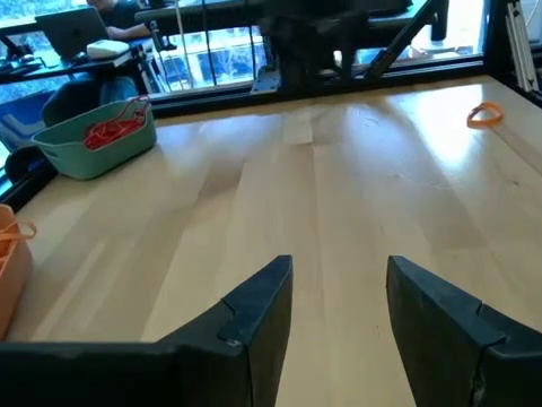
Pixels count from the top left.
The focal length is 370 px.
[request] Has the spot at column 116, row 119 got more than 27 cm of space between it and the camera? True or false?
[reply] true
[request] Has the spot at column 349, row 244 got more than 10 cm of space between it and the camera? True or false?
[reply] true
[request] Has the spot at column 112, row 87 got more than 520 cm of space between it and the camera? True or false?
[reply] false
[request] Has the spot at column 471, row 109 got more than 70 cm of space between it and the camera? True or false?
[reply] false
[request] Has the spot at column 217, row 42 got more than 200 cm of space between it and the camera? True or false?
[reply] false
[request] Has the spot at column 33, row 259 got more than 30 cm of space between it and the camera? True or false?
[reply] true
